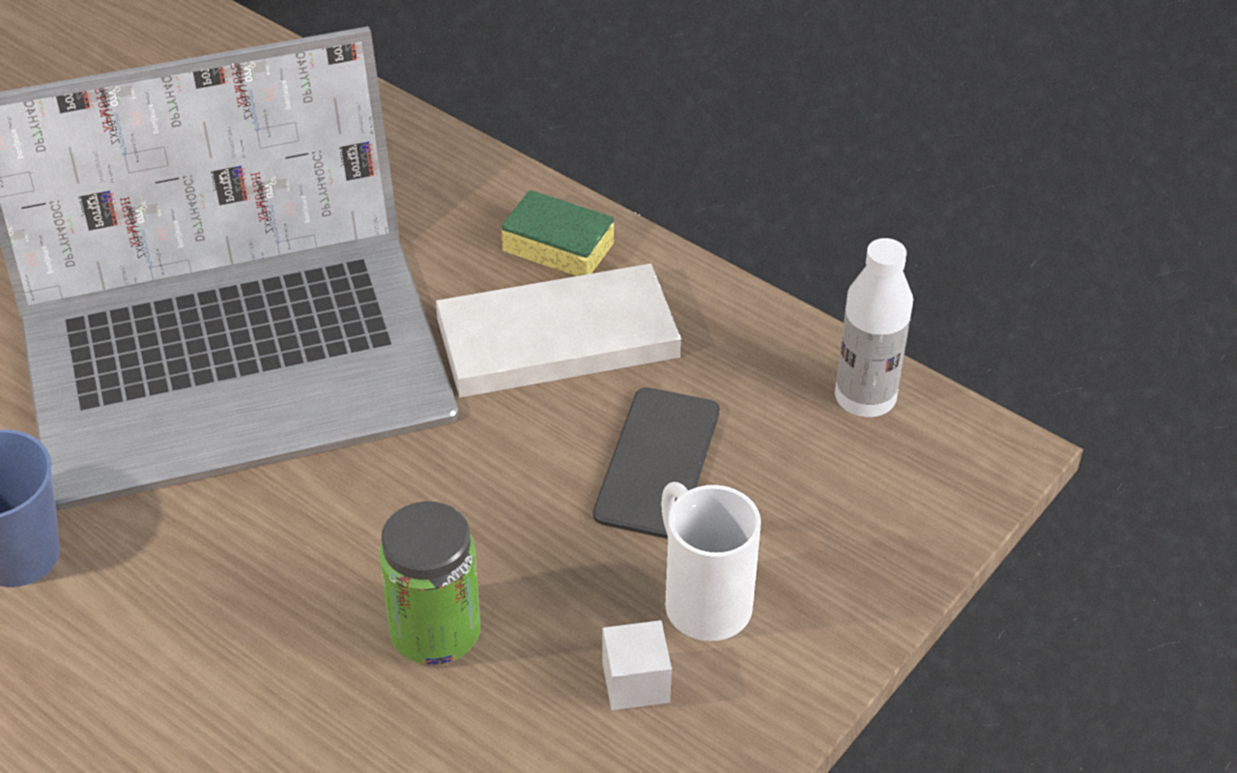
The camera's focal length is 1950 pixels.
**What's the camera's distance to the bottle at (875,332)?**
1.56 meters

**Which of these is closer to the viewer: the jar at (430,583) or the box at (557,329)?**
the jar

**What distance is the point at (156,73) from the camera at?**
1.60 meters

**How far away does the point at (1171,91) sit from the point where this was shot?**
3.43 meters

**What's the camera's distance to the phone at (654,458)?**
1.58 meters

